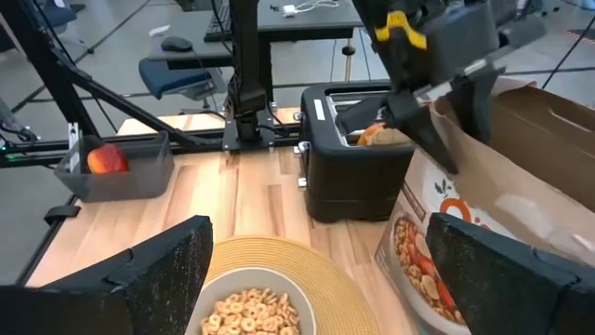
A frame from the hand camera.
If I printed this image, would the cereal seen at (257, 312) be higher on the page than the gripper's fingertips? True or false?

false

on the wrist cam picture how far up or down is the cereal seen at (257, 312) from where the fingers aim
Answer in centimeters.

down by 25.5 cm

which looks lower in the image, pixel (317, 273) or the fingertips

pixel (317, 273)

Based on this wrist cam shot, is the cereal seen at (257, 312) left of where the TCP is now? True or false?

true

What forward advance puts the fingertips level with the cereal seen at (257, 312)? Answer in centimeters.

roughly 20.5 cm

